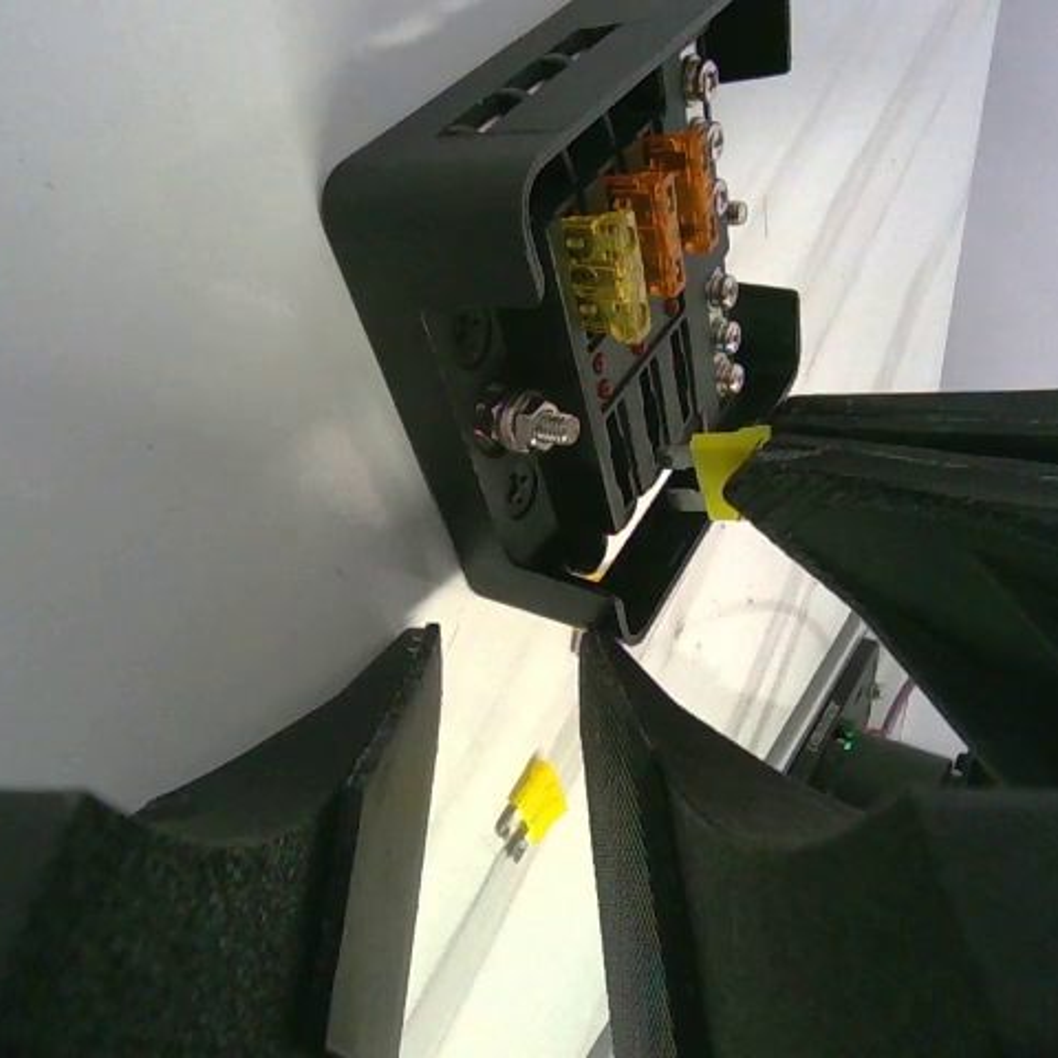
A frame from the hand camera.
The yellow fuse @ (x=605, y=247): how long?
It comes to about 1.7 cm.
